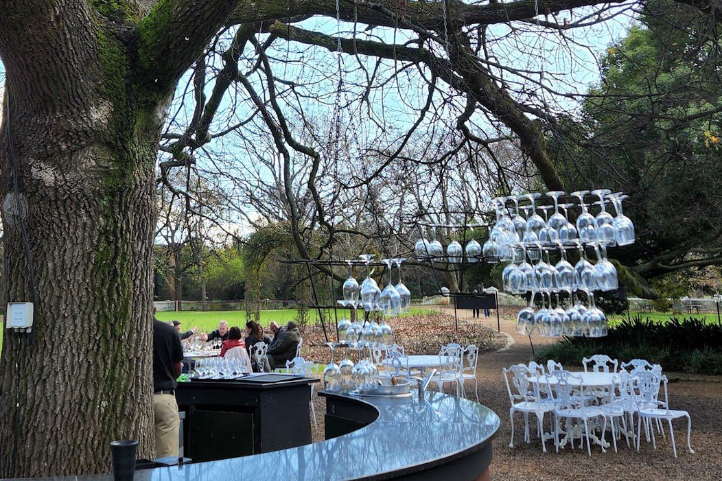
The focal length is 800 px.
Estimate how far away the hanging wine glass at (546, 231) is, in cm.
715.2
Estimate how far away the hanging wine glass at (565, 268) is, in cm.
667.2
